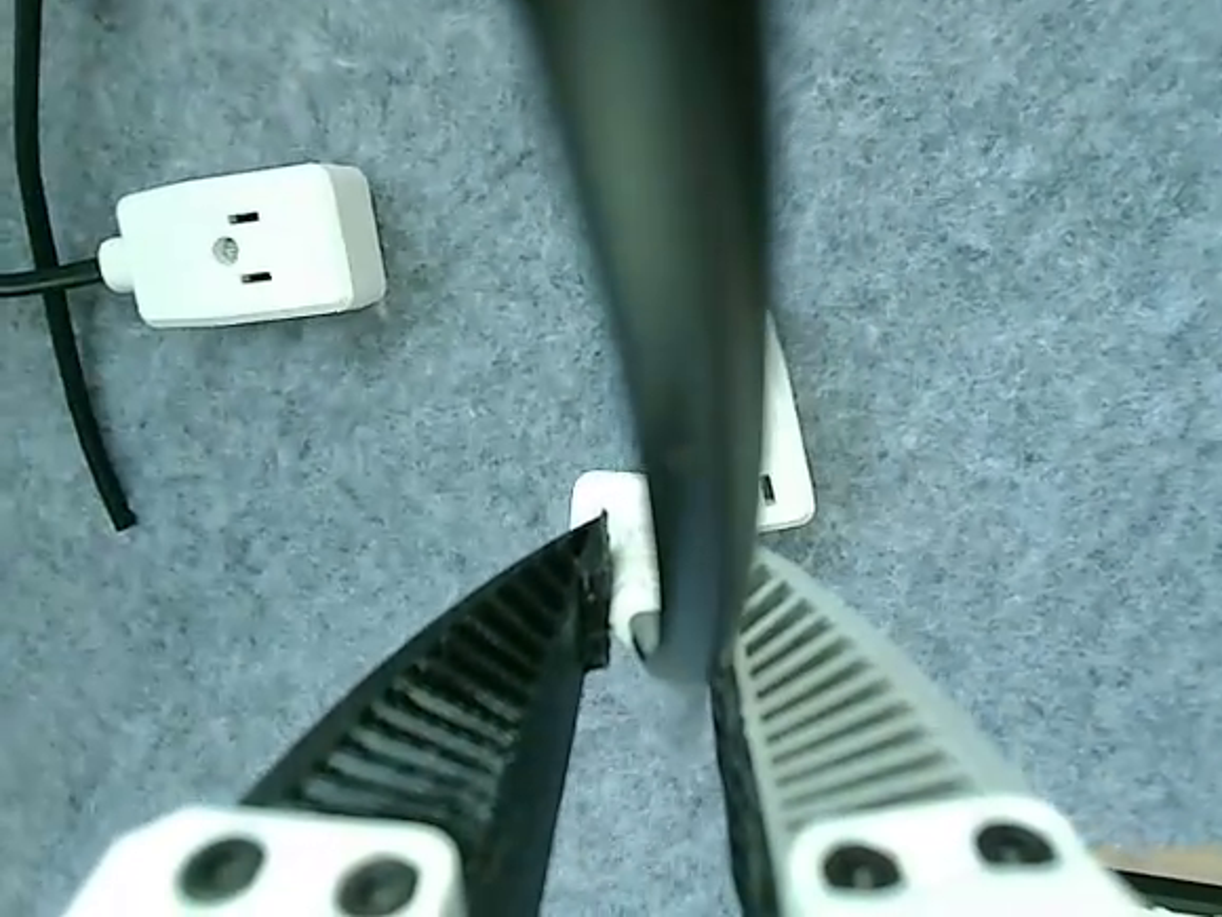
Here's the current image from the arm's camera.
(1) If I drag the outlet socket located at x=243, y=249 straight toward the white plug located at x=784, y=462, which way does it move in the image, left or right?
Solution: right
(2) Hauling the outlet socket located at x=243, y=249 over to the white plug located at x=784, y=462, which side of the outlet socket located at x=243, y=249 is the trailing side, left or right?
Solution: left
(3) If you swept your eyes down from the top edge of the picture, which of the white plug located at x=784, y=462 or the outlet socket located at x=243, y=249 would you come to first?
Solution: the outlet socket
